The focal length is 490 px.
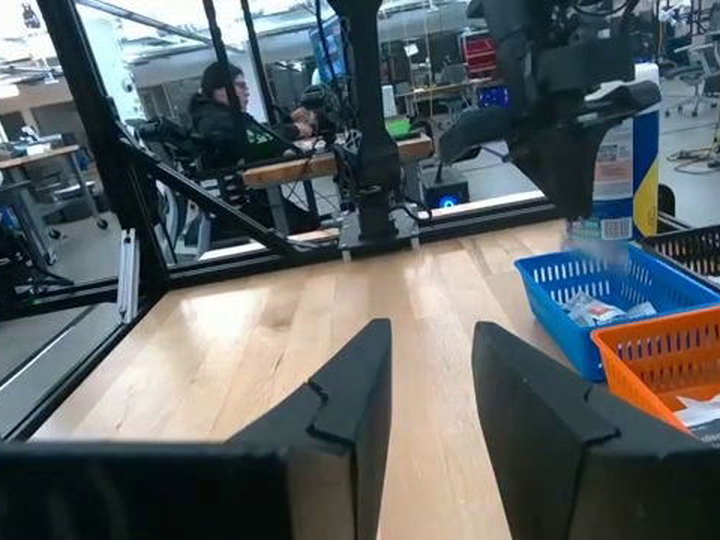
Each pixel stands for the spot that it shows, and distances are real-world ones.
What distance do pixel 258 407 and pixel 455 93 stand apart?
3.838 m

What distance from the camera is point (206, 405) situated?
458mm

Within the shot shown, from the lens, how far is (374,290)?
2.105 feet

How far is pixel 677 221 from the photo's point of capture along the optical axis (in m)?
0.600

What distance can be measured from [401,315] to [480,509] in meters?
0.282

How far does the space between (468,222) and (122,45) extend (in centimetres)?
378.9

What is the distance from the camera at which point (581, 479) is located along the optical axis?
57 mm

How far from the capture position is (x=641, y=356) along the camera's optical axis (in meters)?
0.346

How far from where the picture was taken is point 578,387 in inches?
2.77

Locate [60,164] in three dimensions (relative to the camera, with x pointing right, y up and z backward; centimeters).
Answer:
(-214.0, 75.8, -359.5)

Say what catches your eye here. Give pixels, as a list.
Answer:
- person [233,111]

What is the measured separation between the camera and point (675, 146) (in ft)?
11.889

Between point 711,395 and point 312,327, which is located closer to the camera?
point 711,395

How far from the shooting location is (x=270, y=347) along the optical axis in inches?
21.44

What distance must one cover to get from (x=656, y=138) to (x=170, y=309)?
661 millimetres

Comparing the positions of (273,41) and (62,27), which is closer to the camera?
(62,27)

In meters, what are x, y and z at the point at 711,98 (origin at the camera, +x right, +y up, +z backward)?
(3.068, 1.500, -4.031)

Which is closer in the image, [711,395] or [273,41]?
[711,395]
